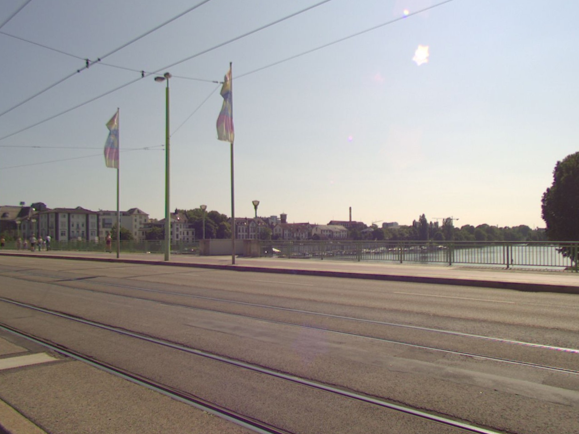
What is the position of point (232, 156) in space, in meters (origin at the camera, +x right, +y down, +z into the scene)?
(-2.81, -2.95, 22.96)

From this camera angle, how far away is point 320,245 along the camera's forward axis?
81.9ft

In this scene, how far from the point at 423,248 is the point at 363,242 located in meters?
3.16

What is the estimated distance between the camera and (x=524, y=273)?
15.9 metres

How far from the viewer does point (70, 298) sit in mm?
10713

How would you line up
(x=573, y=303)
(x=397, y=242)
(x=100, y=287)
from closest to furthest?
(x=573, y=303), (x=100, y=287), (x=397, y=242)

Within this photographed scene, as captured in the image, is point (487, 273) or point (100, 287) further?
point (487, 273)

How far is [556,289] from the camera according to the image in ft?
40.3

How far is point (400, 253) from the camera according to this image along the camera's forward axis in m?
21.4

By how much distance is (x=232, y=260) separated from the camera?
2725 cm

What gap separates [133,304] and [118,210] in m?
23.2

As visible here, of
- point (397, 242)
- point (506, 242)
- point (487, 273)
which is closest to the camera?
point (487, 273)

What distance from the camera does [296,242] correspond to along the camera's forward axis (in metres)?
26.2

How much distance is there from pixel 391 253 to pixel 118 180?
63.5 feet

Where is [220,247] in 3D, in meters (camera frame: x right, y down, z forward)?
(-4.75, 2.02, 31.41)

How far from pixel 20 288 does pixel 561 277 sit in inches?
642

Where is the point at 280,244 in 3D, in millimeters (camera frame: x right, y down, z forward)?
(-536, 1601, 27014)

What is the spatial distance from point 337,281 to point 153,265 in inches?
562

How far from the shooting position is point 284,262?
24.6 meters

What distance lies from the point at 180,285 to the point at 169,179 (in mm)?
13579

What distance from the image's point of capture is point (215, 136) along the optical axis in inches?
863

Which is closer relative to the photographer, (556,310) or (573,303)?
(556,310)

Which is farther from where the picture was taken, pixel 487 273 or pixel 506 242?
pixel 506 242
